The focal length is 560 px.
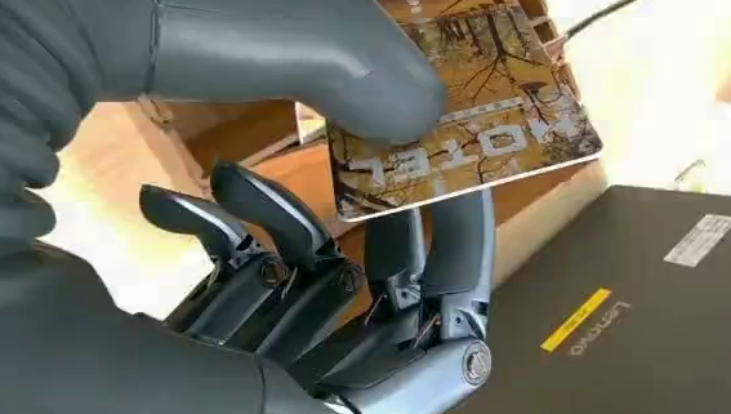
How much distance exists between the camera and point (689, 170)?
0.651 m

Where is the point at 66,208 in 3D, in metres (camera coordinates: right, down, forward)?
(-0.161, 0.002, 0.326)

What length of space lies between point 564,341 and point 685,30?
371 millimetres

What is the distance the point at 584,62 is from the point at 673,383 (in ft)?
0.956

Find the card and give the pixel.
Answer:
(464, 102)

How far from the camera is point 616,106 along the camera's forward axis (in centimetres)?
53.1

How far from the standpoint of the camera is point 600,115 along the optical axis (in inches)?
20.63

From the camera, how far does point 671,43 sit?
54.7cm

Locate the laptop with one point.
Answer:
(651,360)

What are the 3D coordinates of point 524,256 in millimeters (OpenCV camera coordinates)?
(154, 48, 526)

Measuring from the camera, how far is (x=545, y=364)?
0.393m

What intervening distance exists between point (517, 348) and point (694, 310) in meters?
0.133

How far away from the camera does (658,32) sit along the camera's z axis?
53.1 cm

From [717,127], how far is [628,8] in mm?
244

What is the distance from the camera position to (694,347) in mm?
335

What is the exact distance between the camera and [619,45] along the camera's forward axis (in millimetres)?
504
